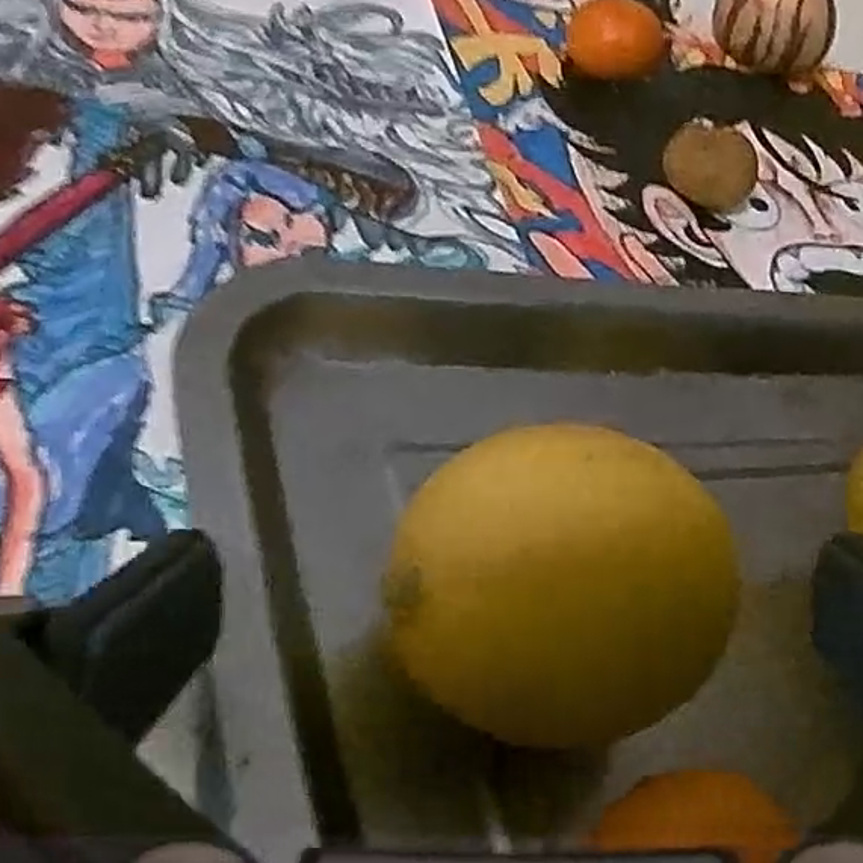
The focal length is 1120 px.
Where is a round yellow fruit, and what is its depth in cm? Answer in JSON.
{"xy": [561, 585], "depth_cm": 16.5}
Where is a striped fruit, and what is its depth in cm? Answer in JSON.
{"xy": [776, 15], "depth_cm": 42.6}
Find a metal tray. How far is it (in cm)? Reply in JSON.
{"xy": [659, 355], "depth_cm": 28.5}
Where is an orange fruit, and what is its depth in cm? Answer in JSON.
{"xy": [697, 816], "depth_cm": 15.8}
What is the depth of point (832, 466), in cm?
28.3
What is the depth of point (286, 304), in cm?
23.9
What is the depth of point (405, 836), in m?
0.171
